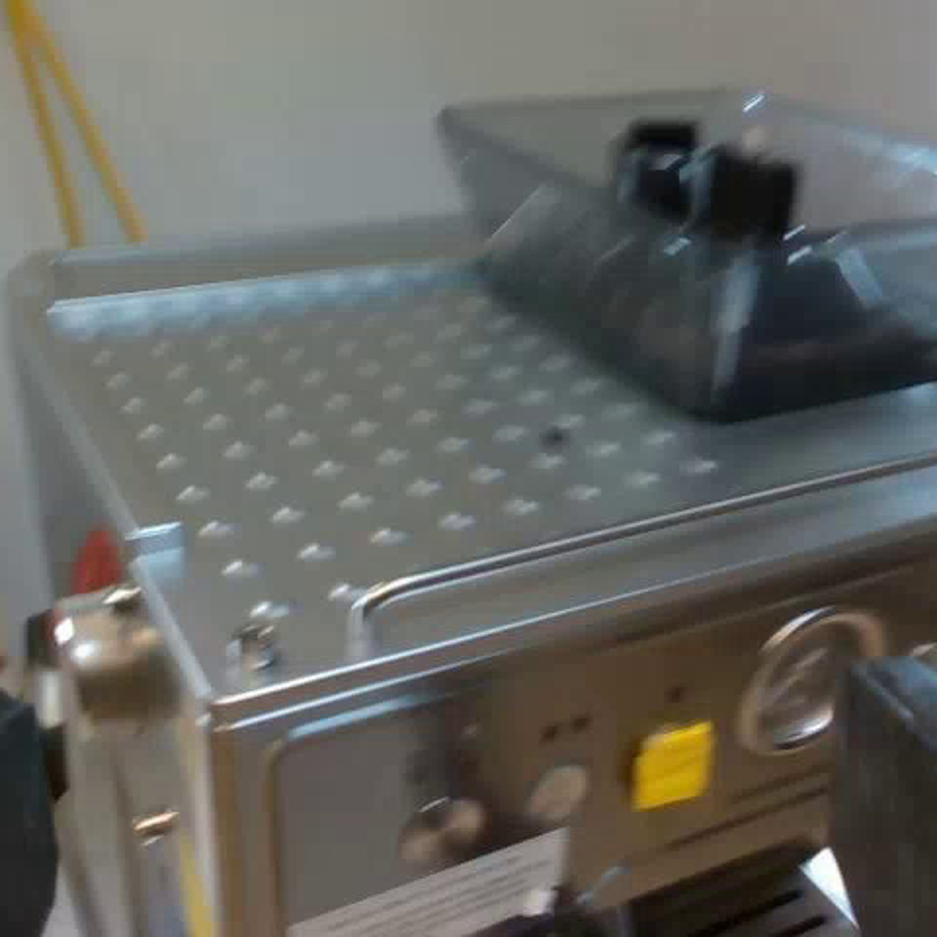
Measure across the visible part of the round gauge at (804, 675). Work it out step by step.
True size ≈ 4.3 cm
Edge pixels: (749, 750), (851, 612)
Size in the image = sqrt((851 - 749)^2 + (750 - 612)^2) = 172 px
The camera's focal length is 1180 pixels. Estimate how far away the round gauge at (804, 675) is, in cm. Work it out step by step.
Distance from the camera = focal length * true size / size in the image = 1180 * 4.3 / 172 = 29.5 cm
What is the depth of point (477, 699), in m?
0.246
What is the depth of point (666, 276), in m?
0.323
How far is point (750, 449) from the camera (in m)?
0.314
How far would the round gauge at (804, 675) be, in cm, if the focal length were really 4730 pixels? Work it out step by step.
Distance from the camera = focal length * true size / size in the image = 4730 * 4.3 / 172 = 118.2 cm
